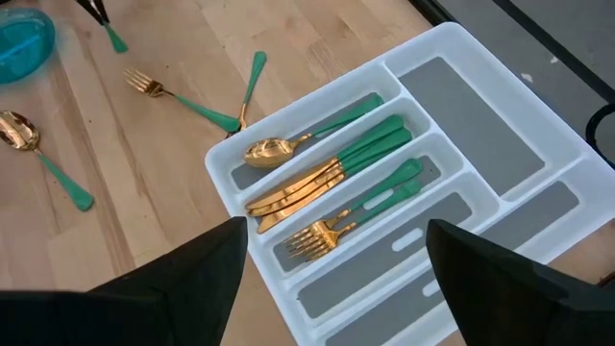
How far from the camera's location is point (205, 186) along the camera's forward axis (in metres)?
0.409

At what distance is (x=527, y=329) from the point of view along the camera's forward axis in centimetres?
6.4

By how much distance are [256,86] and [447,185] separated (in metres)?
0.295

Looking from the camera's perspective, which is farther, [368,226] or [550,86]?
[550,86]

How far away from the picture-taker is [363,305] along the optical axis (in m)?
0.330

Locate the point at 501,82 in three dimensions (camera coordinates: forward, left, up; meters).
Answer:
(0.401, -0.251, 0.120)

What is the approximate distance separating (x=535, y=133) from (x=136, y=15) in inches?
24.95

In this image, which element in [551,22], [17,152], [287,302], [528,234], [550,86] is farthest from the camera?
[551,22]

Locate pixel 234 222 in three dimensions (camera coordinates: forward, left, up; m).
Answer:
(0.098, 0.023, -0.015)

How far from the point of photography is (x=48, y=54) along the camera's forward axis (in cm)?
50.1

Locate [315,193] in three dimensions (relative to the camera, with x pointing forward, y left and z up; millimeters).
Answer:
(389, -9, -24)

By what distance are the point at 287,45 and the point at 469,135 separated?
298mm

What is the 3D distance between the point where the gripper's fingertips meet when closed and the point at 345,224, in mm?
274

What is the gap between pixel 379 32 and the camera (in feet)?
1.590

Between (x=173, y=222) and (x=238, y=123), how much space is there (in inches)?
6.20

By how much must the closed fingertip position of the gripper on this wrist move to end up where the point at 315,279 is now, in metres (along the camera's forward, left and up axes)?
(0.247, 0.002, -0.102)

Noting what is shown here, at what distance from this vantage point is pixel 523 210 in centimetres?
37.3

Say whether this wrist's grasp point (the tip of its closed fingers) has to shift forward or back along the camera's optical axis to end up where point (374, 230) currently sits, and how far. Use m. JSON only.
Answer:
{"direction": "forward", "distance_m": 0.240}

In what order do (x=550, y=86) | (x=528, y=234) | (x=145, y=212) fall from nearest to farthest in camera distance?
1. (x=528, y=234)
2. (x=145, y=212)
3. (x=550, y=86)

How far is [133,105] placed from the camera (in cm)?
46.0

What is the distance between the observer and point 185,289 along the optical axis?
6.3 centimetres

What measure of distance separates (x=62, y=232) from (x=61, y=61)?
0.940 feet

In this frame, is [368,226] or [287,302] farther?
[368,226]

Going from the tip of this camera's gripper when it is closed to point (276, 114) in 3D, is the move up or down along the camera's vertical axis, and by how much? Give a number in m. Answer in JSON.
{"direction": "up", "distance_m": 0.093}

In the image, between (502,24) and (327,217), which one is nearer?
(327,217)

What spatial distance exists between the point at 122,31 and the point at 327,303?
53.3 centimetres

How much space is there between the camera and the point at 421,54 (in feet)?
1.448
